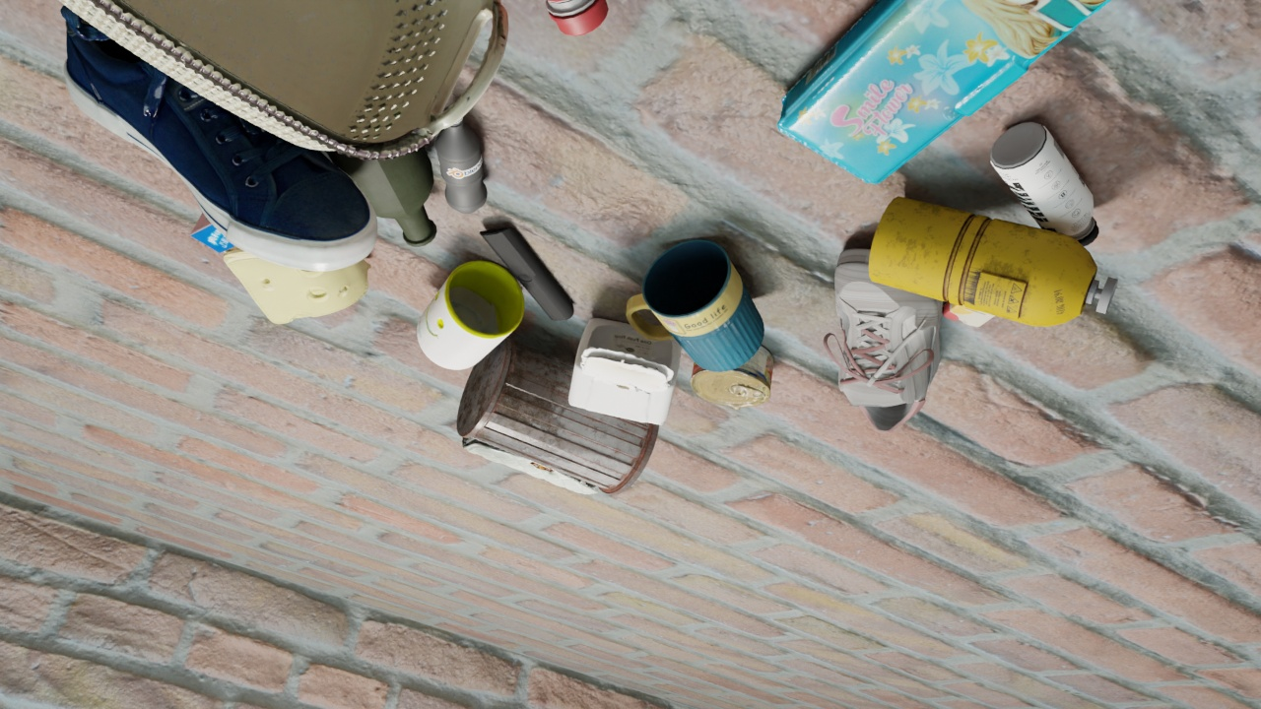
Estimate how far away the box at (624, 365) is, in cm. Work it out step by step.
Endpoints: (574, 361), (674, 384)
Actual size ≈ 10.2 cm
Size in the image = √((674 - 574)² + (384 - 361)²) = 103 px
Focal length ≈ 900 px
Depth = focal length · actual size / size in the image = 900 · 10.2 / 103 = 89.1 cm
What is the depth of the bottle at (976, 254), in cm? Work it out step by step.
Endpoints: (872, 239), (1113, 295)
Actual size ≈ 18.3 cm
Size in the image = √((1113 - 872)² + (295 - 239)²) = 247 px
Depth = focal length · actual size / size in the image = 900 · 18.3 / 247 = 66.7 cm
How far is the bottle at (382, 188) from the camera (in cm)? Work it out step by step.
Endpoints: (330, 157), (429, 157)
Actual size ≈ 8.1 cm
Size in the image = 429 - 330 = 99 px
Depth = focal length · actual size / size in the image = 900 · 8.1 / 99 = 73.6 cm
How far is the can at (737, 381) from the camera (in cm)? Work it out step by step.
Endpoints: (691, 387), (773, 364)
Actual size ≈ 9.1 cm
Size in the image = √((773 - 691)² + (387 - 364)²) = 85 px
Depth = focal length · actual size / size in the image = 900 · 9.1 / 85 = 96.4 cm
